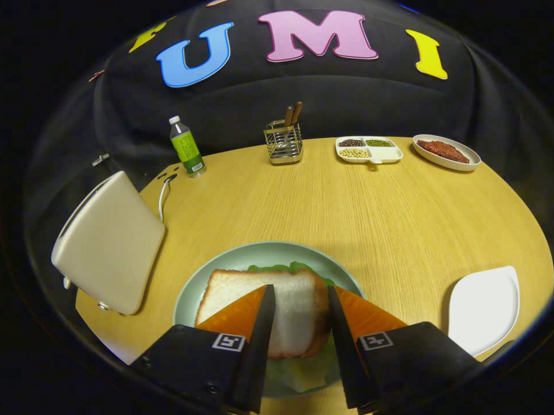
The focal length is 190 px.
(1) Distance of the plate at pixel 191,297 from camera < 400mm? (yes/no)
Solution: yes
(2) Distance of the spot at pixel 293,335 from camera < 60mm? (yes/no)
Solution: no
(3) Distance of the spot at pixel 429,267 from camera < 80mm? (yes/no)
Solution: no
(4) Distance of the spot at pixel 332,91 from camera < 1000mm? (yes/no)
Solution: yes
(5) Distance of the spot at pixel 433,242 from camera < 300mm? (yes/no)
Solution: yes
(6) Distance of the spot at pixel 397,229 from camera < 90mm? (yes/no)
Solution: no
